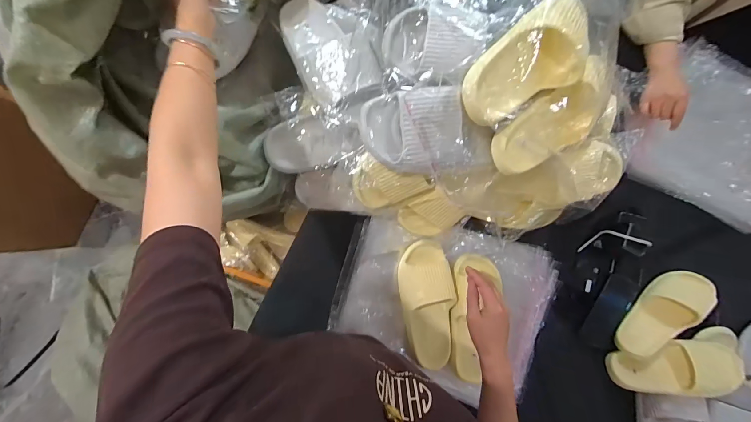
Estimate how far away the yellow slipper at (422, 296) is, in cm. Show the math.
Edges: (417, 240), (440, 369)
Physical size across the view ≈ 25.2 cm
Size in the image = √((440 - 417)² + (369 - 240)²) = 131 px
Focal length ≈ 320 px
Depth = focal length · physical size / size in the image = 320 · 25.2 / 131 = 61.6 cm
